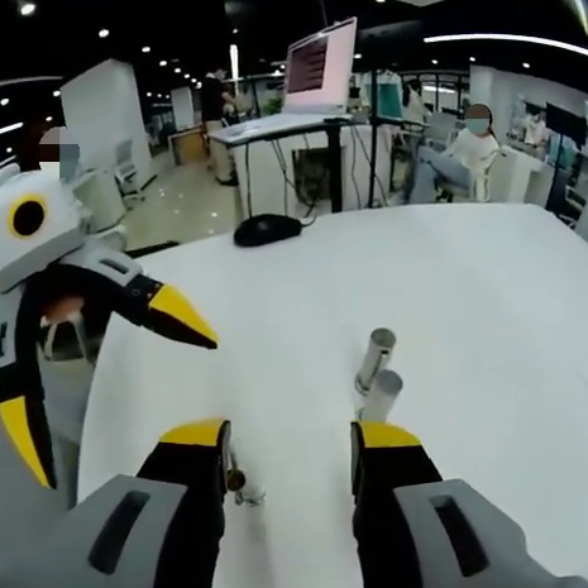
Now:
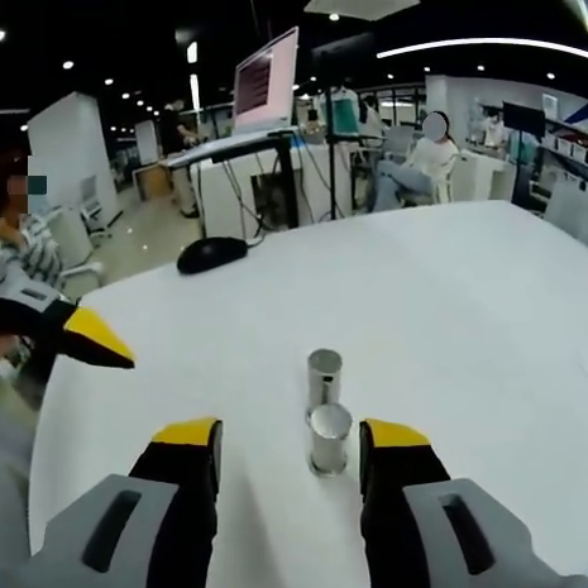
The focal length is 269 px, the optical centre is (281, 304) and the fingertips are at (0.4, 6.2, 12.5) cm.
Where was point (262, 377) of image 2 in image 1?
[318, 349]
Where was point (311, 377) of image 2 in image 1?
[370, 350]
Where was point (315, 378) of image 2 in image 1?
[374, 351]
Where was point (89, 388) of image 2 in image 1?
[141, 351]
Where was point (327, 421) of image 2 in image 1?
[384, 386]
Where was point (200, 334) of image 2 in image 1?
[260, 305]
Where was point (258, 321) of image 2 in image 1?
[313, 298]
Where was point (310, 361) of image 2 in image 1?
[372, 337]
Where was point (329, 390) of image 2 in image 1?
[382, 362]
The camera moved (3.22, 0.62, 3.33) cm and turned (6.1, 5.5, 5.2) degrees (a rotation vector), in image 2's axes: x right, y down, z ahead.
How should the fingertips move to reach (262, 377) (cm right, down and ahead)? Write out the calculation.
Match in image 1: (318, 349)
Lens distortion: small
With the camera's turn undone = (318, 349) rotated by (-6.1, -5.5, -5.2) degrees = (298, 376)
Shift in x = 298 - 262 = 36 px
Pixels from centre = 298 - 281 = 17 px
Depth = (focal length * move right - pixels from centre * move ahead) / shift = (269 * 3.22 - 17 * 3.33) / 36 = (866.18 - 56.61) / 36 = 809.57 / 36 = 22.5 cm
Right of the camera: about -1.7 cm
Down from the camera: about 6.3 cm
From the fingertips = (right, down, depth) - fingertips = (-1.7, 6.3, 22.5) - (0.4, 6.2, 12.5) = (-2.1, 0.1, 10.0) cm
Would the fingertips close on that exact spot? no
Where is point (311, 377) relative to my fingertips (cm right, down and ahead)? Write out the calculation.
Match in image 1: (370, 350)
Lens distortion: too large to triangulate
Estimated depth: about 14.9 cm
Right of the camera: about 1.7 cm
Down from the camera: about 4.2 cm
From the fingertips = (right, down, depth) - fingertips = (1.7, 4.2, 14.9) - (0.4, 6.2, 12.5) = (1.3, -2.0, 2.4) cm
Would the fingertips close on that exact spot? no
